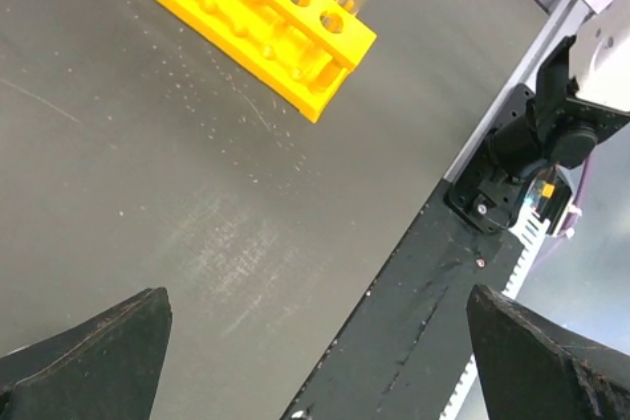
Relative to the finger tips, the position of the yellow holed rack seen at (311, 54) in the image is higher.
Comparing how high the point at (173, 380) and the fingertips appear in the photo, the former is lower.
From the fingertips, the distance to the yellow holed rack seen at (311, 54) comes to 33 centimetres.
